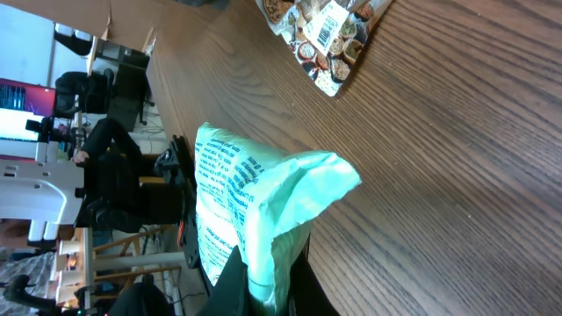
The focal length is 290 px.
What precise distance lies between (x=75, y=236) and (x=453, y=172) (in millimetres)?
2115

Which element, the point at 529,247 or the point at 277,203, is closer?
the point at 277,203

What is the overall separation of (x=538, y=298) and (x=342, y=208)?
133mm

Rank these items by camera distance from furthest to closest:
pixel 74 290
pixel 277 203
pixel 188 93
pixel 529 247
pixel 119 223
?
pixel 74 290
pixel 188 93
pixel 119 223
pixel 529 247
pixel 277 203

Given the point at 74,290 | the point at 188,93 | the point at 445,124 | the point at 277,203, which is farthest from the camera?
the point at 74,290

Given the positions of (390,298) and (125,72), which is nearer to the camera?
(390,298)

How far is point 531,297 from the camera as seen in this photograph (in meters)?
0.150

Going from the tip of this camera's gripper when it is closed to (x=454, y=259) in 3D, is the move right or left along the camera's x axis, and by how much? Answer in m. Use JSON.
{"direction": "right", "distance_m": 0.112}

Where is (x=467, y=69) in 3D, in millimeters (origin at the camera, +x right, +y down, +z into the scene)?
(125, -58, 187)

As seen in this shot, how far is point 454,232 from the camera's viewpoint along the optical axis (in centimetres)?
18.1

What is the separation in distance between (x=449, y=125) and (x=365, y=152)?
0.217ft

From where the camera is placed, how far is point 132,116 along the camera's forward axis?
10.863 ft

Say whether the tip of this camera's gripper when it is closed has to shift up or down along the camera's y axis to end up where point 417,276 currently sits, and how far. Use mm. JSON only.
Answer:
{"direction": "down", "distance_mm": 48}

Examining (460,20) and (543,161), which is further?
(460,20)

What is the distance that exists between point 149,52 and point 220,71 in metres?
0.520

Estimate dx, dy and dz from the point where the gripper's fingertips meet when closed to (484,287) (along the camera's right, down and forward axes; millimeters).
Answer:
(122, 42, 71)

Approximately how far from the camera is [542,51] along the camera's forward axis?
15.9 centimetres

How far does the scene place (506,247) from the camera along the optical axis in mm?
160

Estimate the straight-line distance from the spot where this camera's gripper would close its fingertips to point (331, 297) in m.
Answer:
0.183

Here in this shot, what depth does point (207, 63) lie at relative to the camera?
0.514 m

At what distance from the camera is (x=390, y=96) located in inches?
8.96

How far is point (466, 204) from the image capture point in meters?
0.178

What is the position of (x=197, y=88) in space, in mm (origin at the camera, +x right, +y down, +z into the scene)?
(-154, -130, 538)

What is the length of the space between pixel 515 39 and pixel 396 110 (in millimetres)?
80

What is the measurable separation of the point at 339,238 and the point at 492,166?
0.127 metres

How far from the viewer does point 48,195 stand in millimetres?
322

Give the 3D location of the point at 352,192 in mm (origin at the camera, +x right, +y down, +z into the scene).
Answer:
(64, 31, 245)
